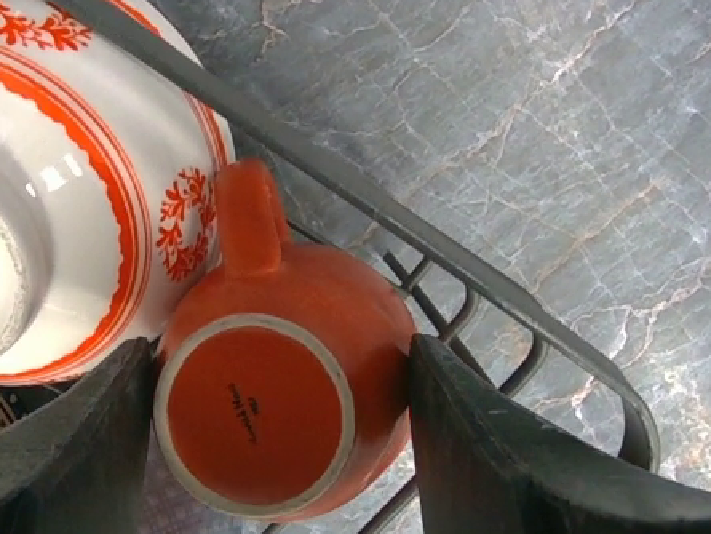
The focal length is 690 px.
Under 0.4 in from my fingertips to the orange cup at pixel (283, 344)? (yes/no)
no
